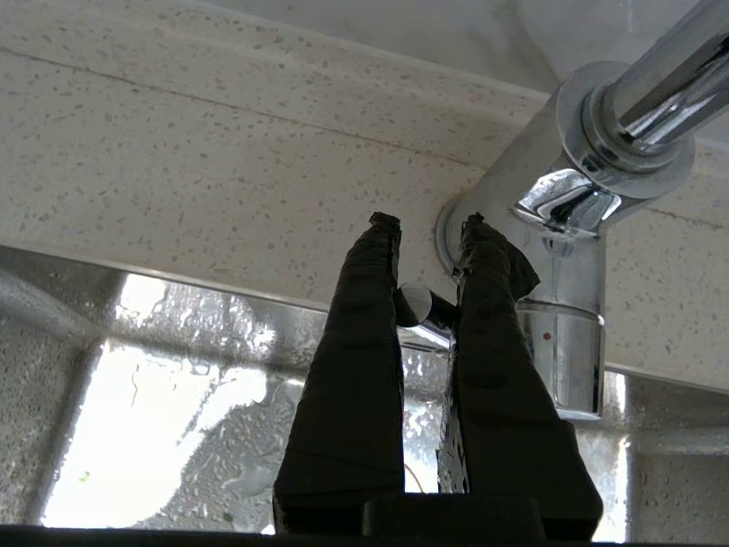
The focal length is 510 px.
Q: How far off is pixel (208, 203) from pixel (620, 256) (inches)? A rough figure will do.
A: Approx. 9 inches.
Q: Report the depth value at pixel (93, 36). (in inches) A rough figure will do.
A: Approx. 10 inches.
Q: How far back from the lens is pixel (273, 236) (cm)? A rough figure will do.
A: Approx. 26 centimeters.
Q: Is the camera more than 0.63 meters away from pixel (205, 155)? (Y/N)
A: N.
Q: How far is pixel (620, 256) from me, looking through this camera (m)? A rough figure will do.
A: Approx. 0.29 meters.
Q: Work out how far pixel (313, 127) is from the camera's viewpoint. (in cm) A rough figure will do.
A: Approx. 27 centimeters.
